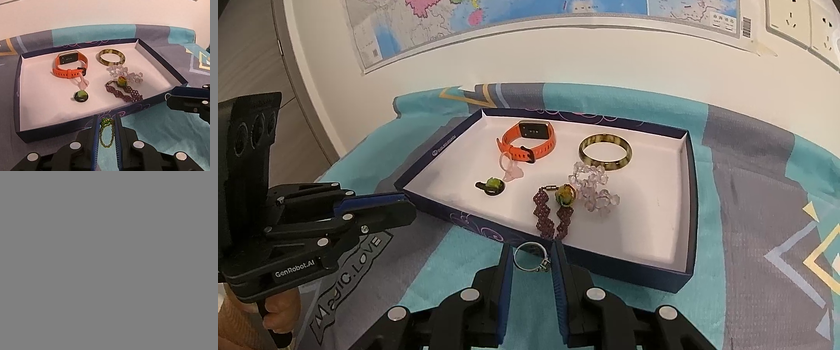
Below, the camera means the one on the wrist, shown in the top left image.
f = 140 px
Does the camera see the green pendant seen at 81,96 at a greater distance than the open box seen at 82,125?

Yes.

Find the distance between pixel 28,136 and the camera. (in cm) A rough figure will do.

15 cm.

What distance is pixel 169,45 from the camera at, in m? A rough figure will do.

0.42 m.

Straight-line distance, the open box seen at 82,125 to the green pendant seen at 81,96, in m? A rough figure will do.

0.05 m.

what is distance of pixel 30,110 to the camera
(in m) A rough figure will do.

0.19 m.

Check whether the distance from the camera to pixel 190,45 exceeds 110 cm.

No.

